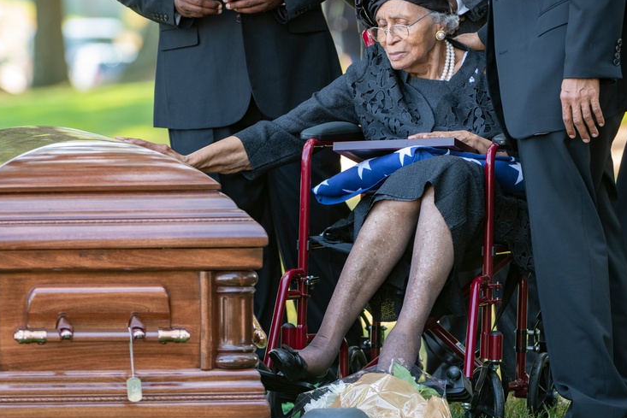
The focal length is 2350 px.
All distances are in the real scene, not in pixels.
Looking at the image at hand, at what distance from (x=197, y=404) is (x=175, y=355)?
14cm

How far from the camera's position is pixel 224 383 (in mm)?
5674

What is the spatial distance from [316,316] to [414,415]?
2.70 metres

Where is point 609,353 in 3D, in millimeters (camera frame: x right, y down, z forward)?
(890, 435, 7082)

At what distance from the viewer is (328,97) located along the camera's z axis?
8.43 metres

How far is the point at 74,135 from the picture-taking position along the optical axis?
6.43 m

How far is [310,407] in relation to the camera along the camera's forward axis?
22.1 feet

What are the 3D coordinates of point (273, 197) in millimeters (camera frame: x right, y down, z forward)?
(-158, -44, 9217)

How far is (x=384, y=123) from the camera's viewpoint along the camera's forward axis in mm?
8278

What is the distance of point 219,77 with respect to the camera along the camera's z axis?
8.93 meters

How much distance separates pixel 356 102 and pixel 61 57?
35054 mm

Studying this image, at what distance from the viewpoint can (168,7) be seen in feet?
28.5

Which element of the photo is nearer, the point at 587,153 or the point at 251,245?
the point at 251,245

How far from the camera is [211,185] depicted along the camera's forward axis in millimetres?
5820

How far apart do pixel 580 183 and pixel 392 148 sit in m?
0.83

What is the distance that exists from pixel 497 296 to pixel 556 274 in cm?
121

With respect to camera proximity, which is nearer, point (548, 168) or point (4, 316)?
point (4, 316)

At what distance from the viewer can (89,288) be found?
18.3ft

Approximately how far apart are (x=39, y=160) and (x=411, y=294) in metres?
1.85

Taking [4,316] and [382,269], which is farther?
[382,269]

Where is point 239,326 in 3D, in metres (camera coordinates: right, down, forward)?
(-0.18, 0.29, 5.72)
